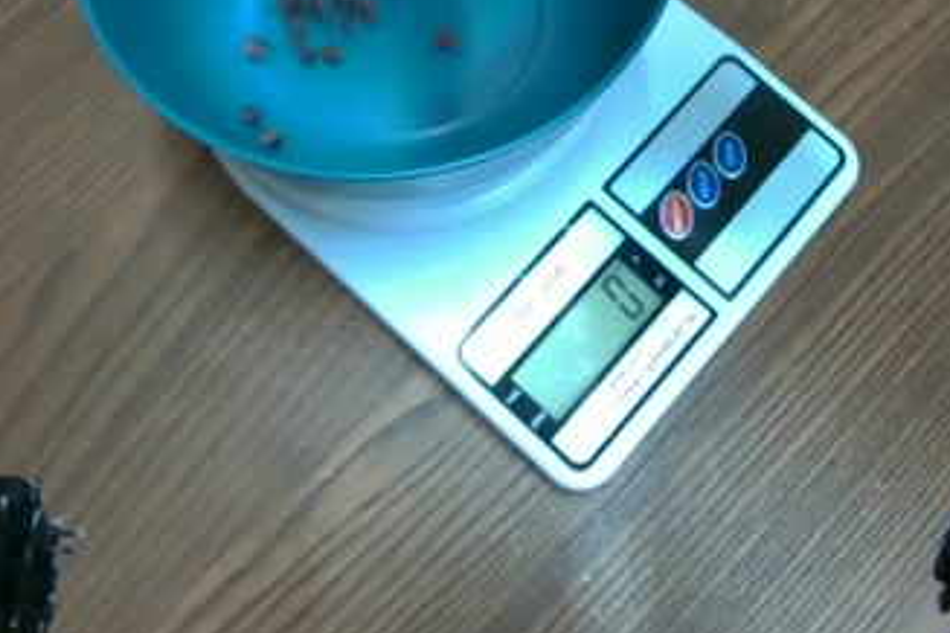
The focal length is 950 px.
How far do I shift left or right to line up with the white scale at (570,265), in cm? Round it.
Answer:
Right by 2cm
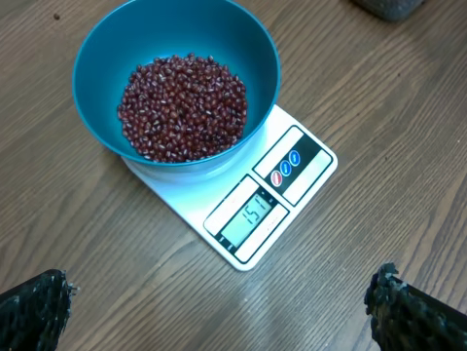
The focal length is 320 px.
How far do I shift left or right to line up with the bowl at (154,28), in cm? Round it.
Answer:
Left by 7cm
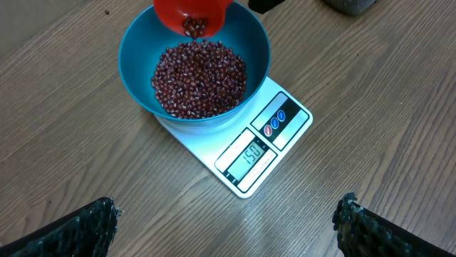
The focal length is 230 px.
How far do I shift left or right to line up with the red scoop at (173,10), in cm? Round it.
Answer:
Left by 5cm
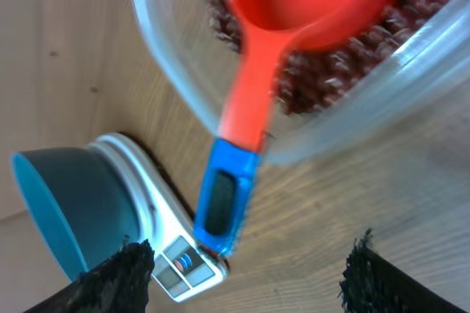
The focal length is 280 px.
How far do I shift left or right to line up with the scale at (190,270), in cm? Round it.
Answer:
Left by 7cm
